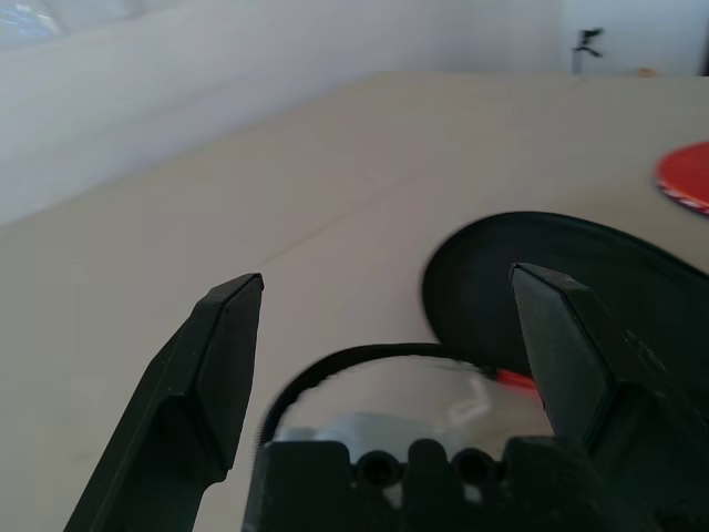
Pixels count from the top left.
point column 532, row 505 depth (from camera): 2.1in
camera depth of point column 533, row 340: 4.2in
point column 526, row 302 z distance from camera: 4.4in
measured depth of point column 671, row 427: 2.6in
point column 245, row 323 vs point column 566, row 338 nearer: point column 566, row 338
